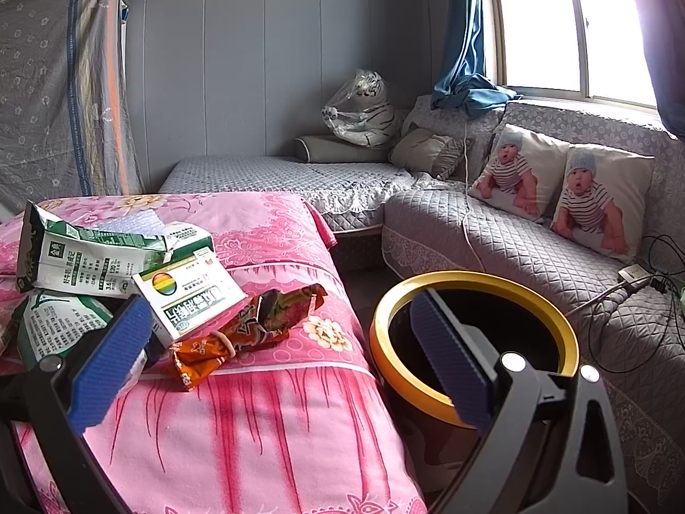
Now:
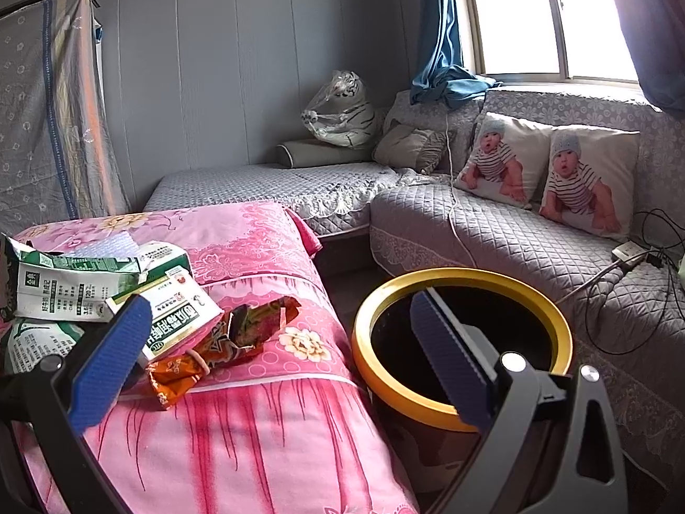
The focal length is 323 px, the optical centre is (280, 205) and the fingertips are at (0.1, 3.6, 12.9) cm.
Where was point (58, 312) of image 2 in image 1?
[80, 286]
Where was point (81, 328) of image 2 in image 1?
[102, 303]
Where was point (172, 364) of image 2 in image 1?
[198, 344]
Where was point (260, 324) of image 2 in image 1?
[289, 309]
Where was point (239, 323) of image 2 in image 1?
[269, 307]
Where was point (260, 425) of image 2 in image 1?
[285, 410]
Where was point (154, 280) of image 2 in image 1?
[180, 260]
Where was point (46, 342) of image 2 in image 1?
[67, 314]
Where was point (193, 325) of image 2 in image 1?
[219, 307]
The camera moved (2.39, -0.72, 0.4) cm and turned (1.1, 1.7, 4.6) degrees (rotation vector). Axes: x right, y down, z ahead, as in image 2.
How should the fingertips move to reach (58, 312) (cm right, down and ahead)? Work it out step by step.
Same point in image 1: (80, 286)
Lens distortion: too large to triangulate
Depth by eye ≈ 23.8 cm
Right of the camera ≈ -20.8 cm
Down from the camera ≈ 10.1 cm
Offset = (right, down, depth) - fingertips = (-20.8, 10.1, 23.8) - (0.1, 3.6, 12.9) = (-20.9, 6.5, 10.9) cm
Between the fingers? no
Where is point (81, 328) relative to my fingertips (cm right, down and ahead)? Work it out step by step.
Same point in image 1: (102, 303)
Lens distortion: too large to triangulate
Depth by eye ≈ 24.7 cm
Right of the camera ≈ -18.9 cm
Down from the camera ≈ 11.7 cm
Offset = (right, down, depth) - fingertips = (-18.9, 11.7, 24.7) - (0.1, 3.6, 12.9) = (-19.0, 8.1, 11.8) cm
Between the fingers? no
